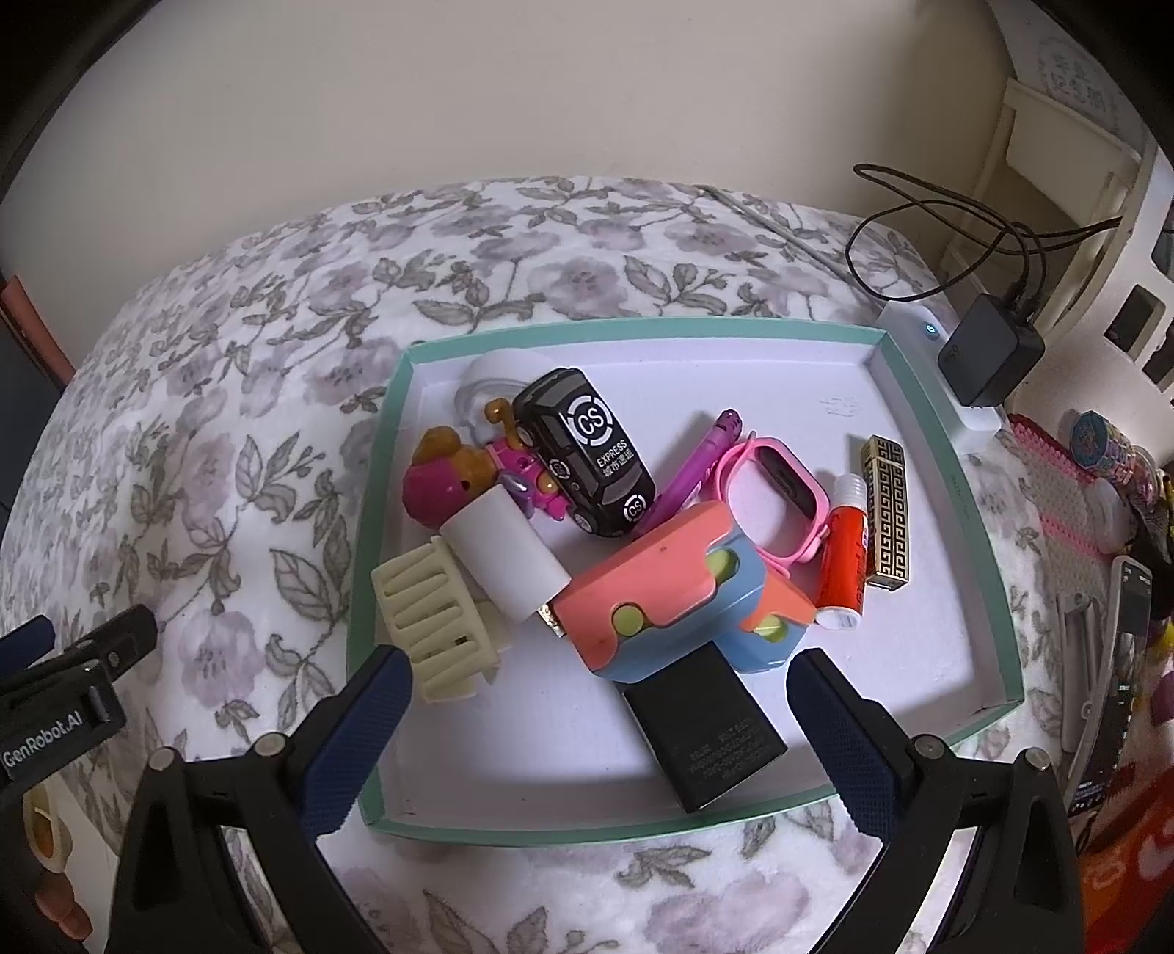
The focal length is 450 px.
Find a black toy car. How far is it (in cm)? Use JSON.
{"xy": [569, 425], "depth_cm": 16.0}
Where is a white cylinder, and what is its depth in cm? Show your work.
Pixel: (491, 538)
Opposite edges: (467, 504), (541, 605)
Apparent size = sqrt((541 - 467)^2 + (605 - 504)^2) = 125 px
Actual size: about 4.1 cm
Distance from the camera = focal length * actual size / apparent size = 450 * 4.1 / 125 = 14.8 cm
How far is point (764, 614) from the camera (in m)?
0.16
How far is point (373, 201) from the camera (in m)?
0.39
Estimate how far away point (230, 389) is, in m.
0.26
